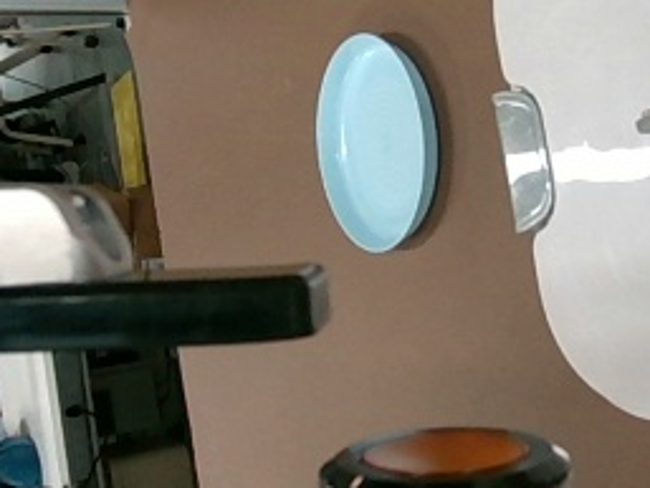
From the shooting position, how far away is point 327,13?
3.033 feet

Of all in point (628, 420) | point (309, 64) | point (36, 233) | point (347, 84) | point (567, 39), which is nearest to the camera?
point (36, 233)

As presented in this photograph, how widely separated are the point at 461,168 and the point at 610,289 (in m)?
0.368

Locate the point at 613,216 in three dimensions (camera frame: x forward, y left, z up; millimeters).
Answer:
(389, -118, 11)

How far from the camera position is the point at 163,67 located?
1358mm

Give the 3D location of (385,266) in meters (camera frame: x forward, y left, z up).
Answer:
(0.880, -0.056, -0.020)

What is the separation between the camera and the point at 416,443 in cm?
14.6

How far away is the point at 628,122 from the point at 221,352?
0.956 meters

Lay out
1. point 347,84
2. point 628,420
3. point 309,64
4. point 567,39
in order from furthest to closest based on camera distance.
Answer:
1. point 309,64
2. point 347,84
3. point 628,420
4. point 567,39

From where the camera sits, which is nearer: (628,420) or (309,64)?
(628,420)

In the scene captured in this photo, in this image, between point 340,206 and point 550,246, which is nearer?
point 550,246

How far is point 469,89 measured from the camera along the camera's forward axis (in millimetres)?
734

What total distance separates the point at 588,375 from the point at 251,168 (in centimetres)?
75.6

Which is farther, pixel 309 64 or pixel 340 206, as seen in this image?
pixel 309 64

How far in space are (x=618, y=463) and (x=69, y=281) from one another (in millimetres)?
505

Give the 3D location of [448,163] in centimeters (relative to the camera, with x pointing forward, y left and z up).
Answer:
(76.8, -9.8, 6.4)

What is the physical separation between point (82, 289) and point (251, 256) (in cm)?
95.7

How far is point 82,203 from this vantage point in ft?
0.686

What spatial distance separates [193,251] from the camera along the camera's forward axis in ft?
4.385

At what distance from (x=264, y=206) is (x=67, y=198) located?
0.900 metres

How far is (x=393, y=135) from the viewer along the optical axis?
81.8 centimetres

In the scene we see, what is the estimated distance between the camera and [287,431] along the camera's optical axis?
1.126 metres

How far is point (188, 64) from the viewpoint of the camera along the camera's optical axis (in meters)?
1.268
